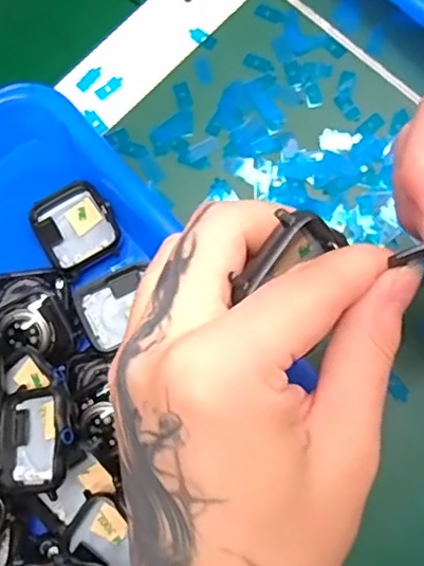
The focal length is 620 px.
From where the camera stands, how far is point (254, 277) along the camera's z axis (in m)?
0.175

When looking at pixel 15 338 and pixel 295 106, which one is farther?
pixel 295 106

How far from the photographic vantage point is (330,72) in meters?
0.330

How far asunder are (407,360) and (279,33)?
184 mm

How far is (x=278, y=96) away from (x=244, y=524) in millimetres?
239

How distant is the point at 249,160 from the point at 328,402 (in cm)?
17.9

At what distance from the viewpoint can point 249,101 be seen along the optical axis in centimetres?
32.9

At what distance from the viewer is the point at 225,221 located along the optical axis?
0.584ft

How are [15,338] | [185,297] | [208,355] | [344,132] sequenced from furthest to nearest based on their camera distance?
[344,132] > [15,338] > [185,297] > [208,355]

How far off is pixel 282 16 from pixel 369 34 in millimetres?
47

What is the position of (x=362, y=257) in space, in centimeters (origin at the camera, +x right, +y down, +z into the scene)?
(4.3, -0.7, 17.9)

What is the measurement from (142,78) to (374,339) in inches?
8.63

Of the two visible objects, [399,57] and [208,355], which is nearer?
[208,355]

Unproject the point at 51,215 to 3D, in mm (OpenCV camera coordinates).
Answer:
(-83, -35, 312)

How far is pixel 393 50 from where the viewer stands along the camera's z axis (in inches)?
13.04

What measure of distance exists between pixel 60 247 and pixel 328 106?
15.7 cm

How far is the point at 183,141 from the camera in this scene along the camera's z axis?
0.325 meters

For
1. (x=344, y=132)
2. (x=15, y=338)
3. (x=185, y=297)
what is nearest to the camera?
(x=185, y=297)

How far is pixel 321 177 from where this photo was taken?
319 mm

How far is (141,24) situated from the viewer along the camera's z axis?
34.1 cm

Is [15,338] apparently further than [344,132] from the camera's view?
No

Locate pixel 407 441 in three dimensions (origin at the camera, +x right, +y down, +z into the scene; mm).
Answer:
(90, 73, 290)

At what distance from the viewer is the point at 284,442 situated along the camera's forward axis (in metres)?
0.154
